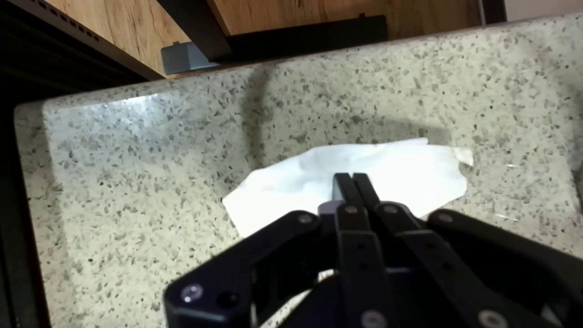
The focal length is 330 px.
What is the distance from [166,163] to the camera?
219 mm

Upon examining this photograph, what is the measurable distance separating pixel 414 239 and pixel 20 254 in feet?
0.761

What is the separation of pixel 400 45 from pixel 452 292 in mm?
184

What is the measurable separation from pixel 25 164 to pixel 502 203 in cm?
31.3

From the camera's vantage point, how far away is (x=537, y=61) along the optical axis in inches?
8.72

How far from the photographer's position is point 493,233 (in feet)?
0.362

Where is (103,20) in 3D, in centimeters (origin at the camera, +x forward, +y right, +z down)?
(100.3, -57.1, -43.3)

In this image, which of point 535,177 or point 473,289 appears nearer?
point 473,289

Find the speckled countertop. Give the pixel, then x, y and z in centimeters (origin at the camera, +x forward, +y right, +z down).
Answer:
(150,182), at (21.9, -9.4, 1.2)

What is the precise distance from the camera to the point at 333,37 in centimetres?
99.3

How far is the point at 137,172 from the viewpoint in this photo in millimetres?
219

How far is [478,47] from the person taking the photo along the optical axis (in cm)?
22.2

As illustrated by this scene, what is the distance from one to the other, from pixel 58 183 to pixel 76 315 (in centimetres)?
8.6

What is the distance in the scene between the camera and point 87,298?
0.717 ft

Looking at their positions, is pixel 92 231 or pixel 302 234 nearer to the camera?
pixel 302 234

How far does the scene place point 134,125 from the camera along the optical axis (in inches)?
8.60

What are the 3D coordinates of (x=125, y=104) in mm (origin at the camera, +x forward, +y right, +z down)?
(218, -110, -40)

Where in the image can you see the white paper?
[414, 175]

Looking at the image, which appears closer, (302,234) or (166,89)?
(302,234)
